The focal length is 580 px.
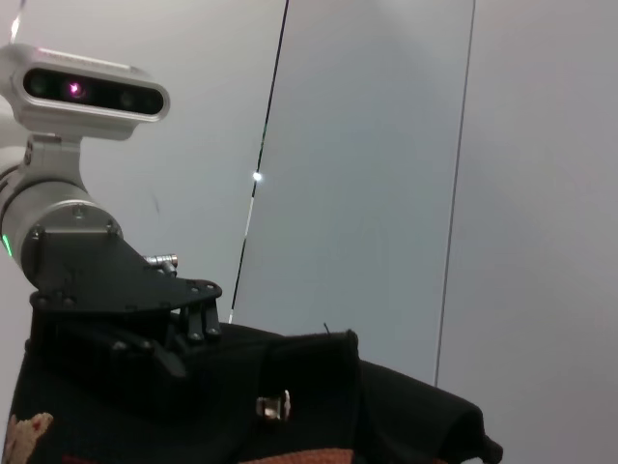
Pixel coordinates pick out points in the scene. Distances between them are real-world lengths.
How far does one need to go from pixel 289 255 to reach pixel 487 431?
395mm

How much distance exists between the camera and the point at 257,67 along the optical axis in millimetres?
1003

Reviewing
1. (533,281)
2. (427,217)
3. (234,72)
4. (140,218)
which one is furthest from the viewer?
(234,72)

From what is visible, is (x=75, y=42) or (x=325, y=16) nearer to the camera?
(x=75, y=42)

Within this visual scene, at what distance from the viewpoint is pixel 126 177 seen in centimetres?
83.5

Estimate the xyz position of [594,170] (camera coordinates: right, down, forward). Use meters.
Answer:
(0.277, -0.062, 0.586)

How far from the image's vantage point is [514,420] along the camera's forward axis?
1.869 ft

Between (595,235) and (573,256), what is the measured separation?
28 mm

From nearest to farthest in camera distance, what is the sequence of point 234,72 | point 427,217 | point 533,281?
point 533,281 → point 427,217 → point 234,72

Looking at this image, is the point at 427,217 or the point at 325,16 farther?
the point at 325,16

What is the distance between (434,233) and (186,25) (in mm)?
518

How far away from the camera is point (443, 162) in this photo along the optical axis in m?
0.723

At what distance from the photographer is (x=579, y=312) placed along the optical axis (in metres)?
0.556

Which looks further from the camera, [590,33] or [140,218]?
[140,218]

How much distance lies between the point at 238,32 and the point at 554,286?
668 millimetres

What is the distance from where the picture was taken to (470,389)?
611 millimetres

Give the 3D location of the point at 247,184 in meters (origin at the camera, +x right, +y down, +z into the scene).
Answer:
(-0.113, -0.082, 0.968)

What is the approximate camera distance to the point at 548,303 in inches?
22.83

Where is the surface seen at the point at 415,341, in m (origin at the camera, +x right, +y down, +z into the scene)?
(0.115, 0.125, 0.676)

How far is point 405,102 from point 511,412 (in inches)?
16.66

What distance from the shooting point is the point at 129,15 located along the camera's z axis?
85.5 cm

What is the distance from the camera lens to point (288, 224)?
2.953ft

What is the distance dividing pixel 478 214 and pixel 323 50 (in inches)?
17.40
